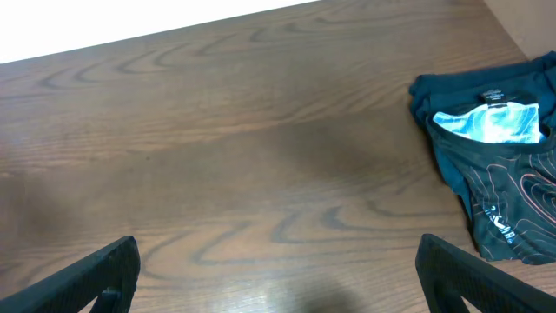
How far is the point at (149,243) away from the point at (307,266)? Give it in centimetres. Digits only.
27.4
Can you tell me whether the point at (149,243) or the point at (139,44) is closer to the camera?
point at (149,243)
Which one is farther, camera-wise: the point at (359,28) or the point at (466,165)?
point at (359,28)
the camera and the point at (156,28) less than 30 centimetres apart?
No
